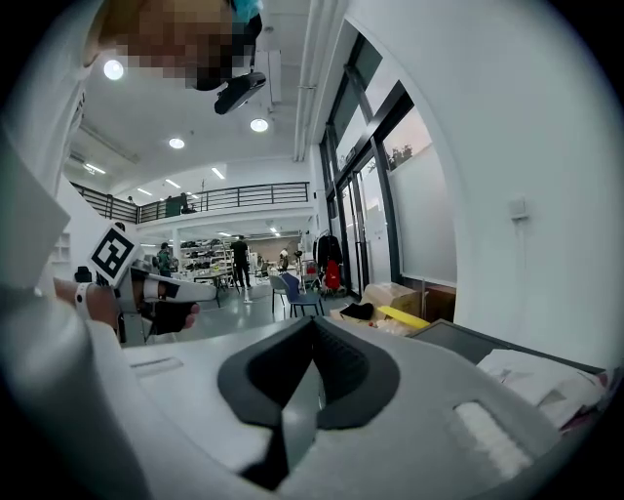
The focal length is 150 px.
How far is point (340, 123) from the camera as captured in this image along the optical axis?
9.021ft

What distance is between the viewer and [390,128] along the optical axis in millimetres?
1359

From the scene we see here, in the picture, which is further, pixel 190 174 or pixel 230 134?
pixel 190 174

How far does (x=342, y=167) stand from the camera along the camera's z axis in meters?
2.632

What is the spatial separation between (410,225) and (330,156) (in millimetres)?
3199

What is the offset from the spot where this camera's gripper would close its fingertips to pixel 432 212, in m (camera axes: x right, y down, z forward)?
(1.071, -0.344, 0.973)

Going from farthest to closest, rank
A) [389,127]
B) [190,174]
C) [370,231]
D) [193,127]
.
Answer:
[190,174] > [193,127] > [370,231] > [389,127]

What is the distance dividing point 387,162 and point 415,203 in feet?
2.266

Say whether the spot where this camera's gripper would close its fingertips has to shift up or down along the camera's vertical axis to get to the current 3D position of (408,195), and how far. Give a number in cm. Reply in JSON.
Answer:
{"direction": "up", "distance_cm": 57.1}

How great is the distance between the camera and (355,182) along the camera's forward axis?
7.818ft

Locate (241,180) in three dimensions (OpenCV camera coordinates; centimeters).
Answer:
(-264.8, -244.0, 496.9)

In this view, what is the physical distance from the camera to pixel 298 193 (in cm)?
519.4

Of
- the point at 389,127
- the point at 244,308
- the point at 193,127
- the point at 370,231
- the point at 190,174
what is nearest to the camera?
the point at 389,127

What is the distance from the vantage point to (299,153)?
4959 millimetres

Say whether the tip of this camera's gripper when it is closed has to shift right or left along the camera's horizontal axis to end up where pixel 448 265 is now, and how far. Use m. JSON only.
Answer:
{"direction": "right", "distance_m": 1.134}

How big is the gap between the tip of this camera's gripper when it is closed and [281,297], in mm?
3415

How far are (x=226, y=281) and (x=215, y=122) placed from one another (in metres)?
5.239

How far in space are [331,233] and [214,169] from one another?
210.71 inches

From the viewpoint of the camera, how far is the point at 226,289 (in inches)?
176.80

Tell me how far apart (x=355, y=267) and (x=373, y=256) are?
0.763 metres

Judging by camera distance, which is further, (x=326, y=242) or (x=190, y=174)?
(x=190, y=174)

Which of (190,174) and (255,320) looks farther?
(190,174)

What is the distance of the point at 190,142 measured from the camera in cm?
366.4

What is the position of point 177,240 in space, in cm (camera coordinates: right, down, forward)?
(-509.4, -17.5, 447.9)

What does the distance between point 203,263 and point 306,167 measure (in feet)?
17.313

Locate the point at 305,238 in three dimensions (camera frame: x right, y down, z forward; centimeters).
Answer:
(-22.9, -23.7, 526.4)

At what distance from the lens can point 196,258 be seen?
4631 mm
